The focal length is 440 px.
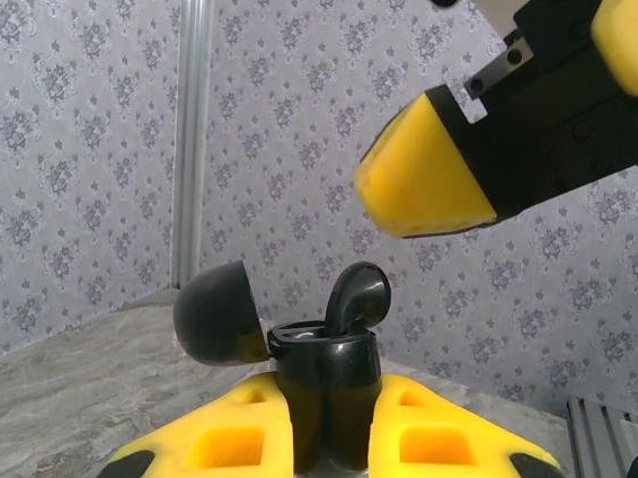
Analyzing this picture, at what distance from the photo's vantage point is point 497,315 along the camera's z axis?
2.202 ft

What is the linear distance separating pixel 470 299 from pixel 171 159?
23.12 inches

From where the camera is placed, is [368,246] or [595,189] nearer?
[595,189]

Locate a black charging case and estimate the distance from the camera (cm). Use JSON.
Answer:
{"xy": [322, 404], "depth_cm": 8.8}

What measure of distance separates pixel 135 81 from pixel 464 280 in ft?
2.021

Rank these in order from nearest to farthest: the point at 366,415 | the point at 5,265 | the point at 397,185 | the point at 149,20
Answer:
the point at 366,415, the point at 397,185, the point at 5,265, the point at 149,20

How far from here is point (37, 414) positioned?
484 millimetres

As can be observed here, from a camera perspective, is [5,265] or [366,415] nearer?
[366,415]

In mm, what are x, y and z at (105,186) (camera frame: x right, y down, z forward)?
(-343, -84, 703)

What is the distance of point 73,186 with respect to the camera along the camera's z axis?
2.127ft

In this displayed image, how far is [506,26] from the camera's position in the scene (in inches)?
6.05

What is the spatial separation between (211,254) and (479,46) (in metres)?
0.602

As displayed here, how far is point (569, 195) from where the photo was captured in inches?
23.86

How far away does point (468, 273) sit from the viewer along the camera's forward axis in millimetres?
679

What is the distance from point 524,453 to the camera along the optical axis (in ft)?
0.222

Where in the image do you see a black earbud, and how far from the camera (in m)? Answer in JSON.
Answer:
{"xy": [360, 297], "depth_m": 0.100}

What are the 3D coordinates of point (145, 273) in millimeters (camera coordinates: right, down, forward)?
(-326, 65, 827)

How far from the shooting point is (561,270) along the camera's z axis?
24.58 inches

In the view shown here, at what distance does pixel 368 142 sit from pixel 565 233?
1.047 ft
